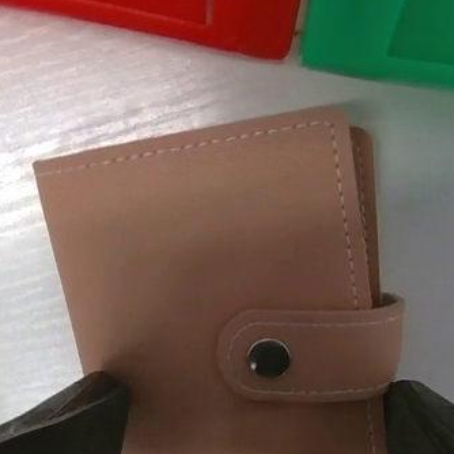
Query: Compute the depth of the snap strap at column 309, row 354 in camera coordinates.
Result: Around 5.3 inches.
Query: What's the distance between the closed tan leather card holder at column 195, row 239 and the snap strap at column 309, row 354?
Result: Around 1.4 inches.
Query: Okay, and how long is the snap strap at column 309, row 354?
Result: Around 1.7 inches.
